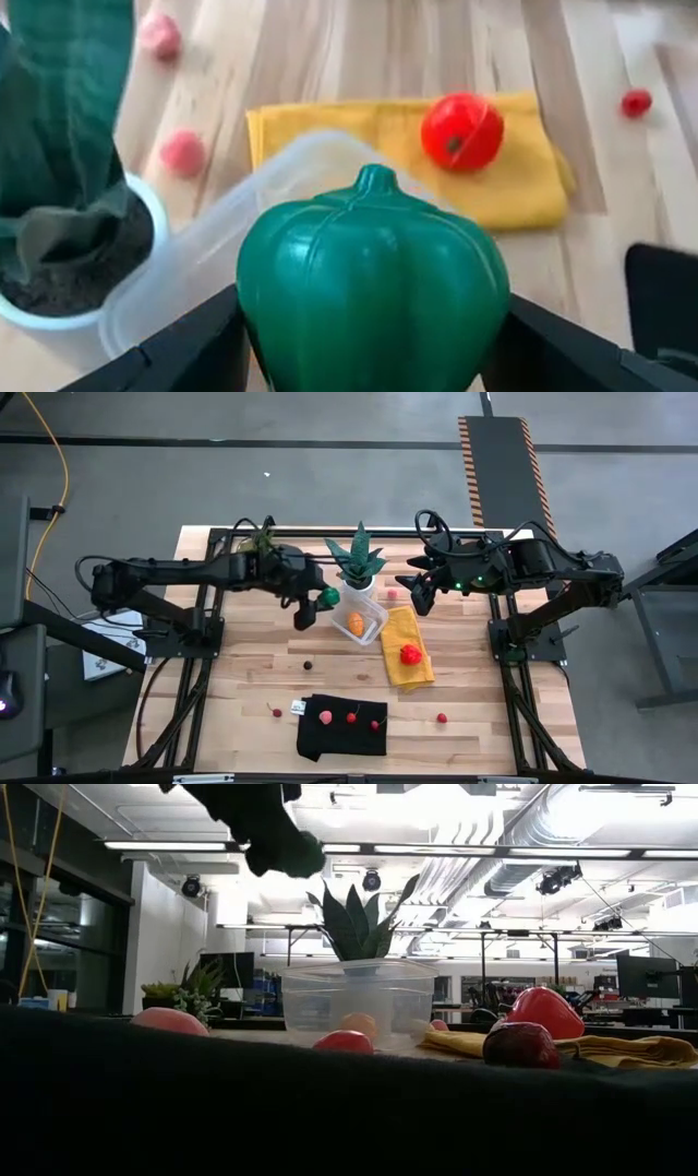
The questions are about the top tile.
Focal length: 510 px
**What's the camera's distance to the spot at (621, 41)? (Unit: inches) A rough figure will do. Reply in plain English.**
The distance from the camera to the spot at (621, 41) is 21 inches.

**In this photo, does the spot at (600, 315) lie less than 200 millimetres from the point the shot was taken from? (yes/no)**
no

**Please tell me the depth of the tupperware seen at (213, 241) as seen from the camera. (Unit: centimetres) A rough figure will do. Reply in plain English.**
The range from the camera to the tupperware seen at (213, 241) is 27 centimetres.

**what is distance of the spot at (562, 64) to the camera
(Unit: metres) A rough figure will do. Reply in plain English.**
Looking through the camera, the spot at (562, 64) is about 0.50 metres away.

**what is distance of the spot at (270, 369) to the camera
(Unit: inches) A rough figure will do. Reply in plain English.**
Relative to the camera, the spot at (270, 369) sits at a depth of 3 inches.

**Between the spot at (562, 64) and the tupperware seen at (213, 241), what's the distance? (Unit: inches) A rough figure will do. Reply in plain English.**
From the spot at (562, 64) to the tupperware seen at (213, 241) it is 15 inches.

